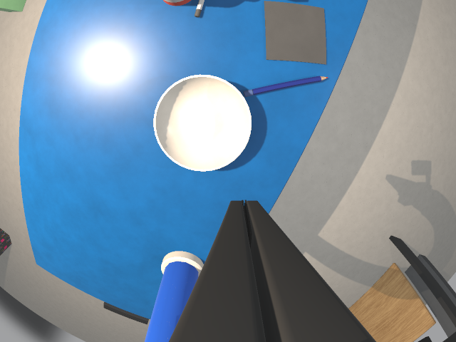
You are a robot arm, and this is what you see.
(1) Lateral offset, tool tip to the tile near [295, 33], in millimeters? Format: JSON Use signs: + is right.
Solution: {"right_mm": 91}
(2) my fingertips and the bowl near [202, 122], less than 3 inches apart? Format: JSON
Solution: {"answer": false}
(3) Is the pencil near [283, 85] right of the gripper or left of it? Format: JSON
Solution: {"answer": "right"}
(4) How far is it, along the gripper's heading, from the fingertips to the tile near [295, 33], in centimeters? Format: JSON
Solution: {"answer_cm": 21.1}
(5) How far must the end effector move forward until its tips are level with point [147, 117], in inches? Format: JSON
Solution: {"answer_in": 8.5}
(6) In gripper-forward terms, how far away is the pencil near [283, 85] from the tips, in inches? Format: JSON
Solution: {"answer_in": 8.1}
